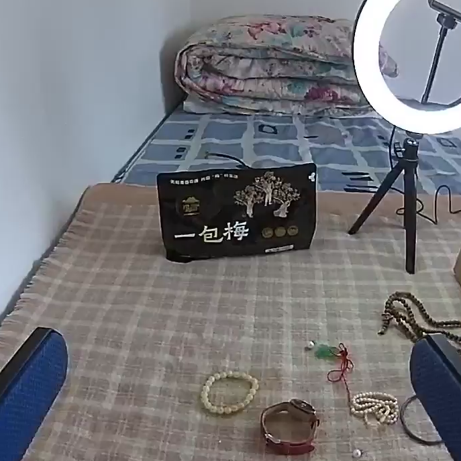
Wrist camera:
> If a list named the black snack bag near (217, 212) as the compact one and the wristwatch as the bulky one, would the list contain an error?
yes
> If the wristwatch were tagged 'small' and the black snack bag near (217, 212) tagged 'large', would the tags be wrong?
no
